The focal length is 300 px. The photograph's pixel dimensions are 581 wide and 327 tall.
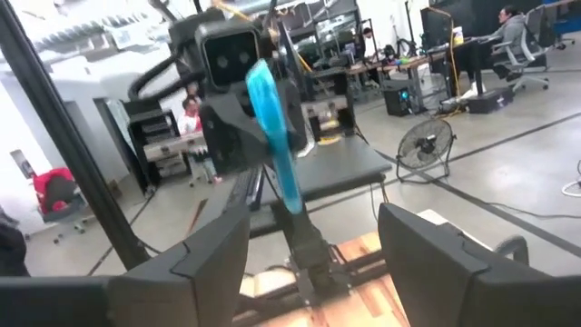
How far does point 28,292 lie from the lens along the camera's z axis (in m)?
0.034

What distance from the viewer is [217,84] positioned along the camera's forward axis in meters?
0.257

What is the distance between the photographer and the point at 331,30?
5.675 meters

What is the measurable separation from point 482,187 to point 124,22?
5.639 meters

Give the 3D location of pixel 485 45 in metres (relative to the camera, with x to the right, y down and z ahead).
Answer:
(3.045, -1.849, 4.475)

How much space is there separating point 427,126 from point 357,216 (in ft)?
3.894

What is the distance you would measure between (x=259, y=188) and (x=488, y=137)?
11.154 feet

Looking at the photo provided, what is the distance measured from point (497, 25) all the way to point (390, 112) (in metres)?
2.107

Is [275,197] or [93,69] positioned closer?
[275,197]

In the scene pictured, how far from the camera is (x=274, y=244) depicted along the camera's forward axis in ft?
8.713

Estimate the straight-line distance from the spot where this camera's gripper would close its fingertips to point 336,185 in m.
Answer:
0.906

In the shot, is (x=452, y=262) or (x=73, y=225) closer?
(x=452, y=262)

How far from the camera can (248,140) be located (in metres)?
0.193

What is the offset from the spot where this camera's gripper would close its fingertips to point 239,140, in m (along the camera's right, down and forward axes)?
(-0.047, -0.038, 0.112)

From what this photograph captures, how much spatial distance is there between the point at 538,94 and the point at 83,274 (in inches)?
261.24

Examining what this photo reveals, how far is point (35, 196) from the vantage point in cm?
515.8

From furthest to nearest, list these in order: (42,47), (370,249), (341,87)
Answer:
(42,47) → (370,249) → (341,87)

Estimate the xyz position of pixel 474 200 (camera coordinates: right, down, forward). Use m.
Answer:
(1.558, 0.287, 2.430)

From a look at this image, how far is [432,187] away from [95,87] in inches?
229.87

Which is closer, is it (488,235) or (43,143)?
(488,235)

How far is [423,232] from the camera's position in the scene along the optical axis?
0.080 meters

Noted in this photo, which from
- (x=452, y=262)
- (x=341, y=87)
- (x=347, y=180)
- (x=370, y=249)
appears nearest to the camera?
(x=452, y=262)

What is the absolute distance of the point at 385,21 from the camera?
18.807 ft

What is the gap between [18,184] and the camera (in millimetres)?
5028

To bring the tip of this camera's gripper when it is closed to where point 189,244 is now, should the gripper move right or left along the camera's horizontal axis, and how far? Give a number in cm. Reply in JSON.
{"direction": "left", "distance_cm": 3.4}

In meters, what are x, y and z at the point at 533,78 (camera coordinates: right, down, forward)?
(4.102, -1.457, 4.846)

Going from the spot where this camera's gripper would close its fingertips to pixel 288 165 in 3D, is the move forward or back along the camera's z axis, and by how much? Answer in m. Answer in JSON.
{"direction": "forward", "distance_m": 0.067}
